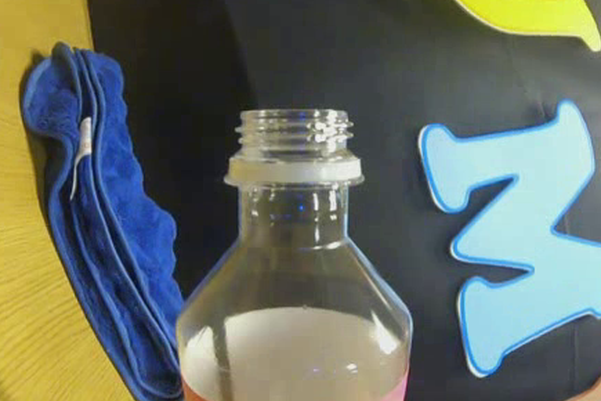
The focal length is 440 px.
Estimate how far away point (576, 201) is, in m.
0.578
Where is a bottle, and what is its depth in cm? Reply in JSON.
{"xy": [294, 328], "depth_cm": 9.0}
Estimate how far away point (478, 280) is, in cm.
55.9
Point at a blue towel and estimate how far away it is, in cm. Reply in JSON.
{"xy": [109, 227], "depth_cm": 28.8}
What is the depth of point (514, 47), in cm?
53.5
